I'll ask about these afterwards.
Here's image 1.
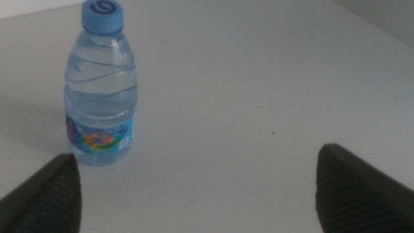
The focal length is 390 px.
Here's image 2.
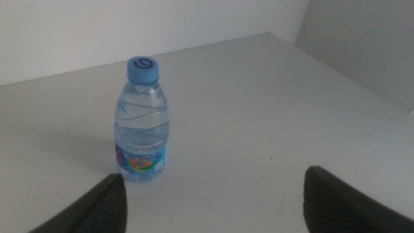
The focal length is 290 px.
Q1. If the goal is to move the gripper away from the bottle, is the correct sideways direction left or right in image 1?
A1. right

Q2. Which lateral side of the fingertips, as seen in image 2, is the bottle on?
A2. left

